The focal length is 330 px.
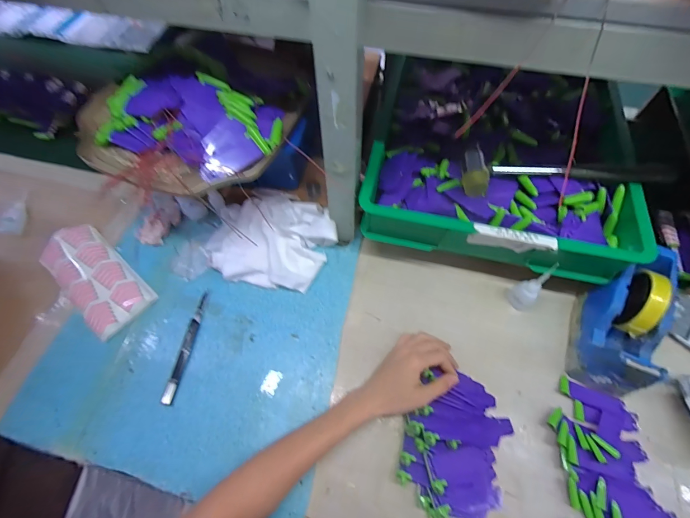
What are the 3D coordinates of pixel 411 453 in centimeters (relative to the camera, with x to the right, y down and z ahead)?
(8.3, 24.2, 40.7)

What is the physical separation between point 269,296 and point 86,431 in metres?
0.29

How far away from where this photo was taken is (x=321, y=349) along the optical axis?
19.00 inches

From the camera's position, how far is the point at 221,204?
1.872 feet

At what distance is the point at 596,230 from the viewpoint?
1.433ft

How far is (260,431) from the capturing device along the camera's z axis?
43.3cm

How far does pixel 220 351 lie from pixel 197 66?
15.65 inches

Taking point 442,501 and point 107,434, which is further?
point 107,434

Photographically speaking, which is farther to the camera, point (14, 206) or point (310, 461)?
point (14, 206)

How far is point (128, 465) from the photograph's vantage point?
0.41 metres

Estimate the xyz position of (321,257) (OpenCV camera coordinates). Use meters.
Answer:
(-0.039, -0.002, 0.537)

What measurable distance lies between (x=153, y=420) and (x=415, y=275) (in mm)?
433

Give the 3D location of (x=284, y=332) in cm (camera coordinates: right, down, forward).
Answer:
(-9.3, 11.2, 50.0)

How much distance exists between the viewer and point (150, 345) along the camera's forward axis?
0.49m

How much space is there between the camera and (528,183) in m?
0.45

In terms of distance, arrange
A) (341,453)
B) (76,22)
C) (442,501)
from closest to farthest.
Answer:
1. (442,501)
2. (341,453)
3. (76,22)

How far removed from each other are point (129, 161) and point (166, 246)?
0.16 meters

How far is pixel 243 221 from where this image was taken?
545mm

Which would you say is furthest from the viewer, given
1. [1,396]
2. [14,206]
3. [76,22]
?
[76,22]

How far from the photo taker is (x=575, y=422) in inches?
16.79

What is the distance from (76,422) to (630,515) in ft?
2.30

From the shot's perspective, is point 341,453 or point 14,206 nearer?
point 341,453

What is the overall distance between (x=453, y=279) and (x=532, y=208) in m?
0.16
